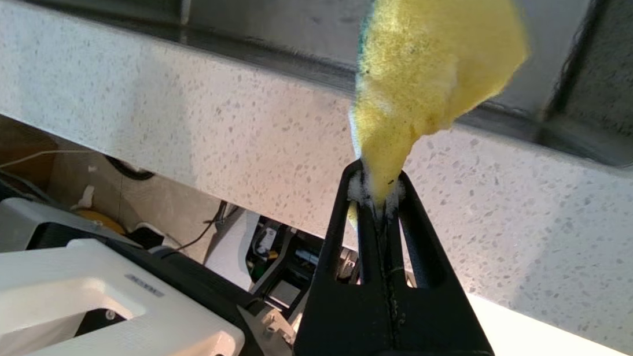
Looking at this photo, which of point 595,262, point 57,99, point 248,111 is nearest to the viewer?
point 595,262

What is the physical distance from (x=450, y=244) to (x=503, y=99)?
235 millimetres

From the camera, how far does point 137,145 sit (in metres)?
0.31

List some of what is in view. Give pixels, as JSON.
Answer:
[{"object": "sponge", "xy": [430, 61]}]

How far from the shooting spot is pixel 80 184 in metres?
1.63

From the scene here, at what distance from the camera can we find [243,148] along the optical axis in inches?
10.81

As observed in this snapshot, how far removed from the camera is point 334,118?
247 millimetres

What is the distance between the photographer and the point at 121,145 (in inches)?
12.39

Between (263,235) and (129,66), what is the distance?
2.658 feet

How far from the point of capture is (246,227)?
108.6 cm

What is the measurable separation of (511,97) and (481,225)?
0.23 metres

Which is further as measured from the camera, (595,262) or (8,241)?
(8,241)

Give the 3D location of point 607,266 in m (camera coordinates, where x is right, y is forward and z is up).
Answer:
(0.167, 0.203, -0.051)

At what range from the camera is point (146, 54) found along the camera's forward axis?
29.1 cm

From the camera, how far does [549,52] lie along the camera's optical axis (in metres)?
0.37

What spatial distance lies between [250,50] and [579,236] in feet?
1.29

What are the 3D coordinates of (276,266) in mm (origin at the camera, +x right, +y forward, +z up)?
(-108, 993, -235)

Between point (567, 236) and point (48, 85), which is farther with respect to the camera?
point (48, 85)
